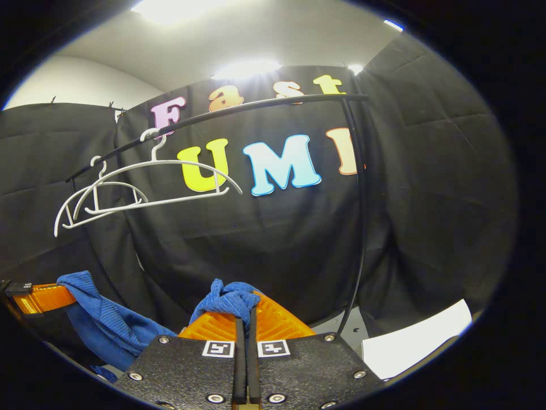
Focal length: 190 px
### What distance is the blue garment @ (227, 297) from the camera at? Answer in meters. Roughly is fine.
Looks like 0.11 m.

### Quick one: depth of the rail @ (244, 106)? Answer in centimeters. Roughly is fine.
About 30 cm.

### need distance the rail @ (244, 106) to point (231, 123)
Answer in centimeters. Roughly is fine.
Best guess: 68 cm.

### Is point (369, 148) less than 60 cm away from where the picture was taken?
No.

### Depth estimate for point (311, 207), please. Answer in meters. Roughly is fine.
I'd estimate 0.91 m.

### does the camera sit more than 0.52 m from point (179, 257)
Yes.

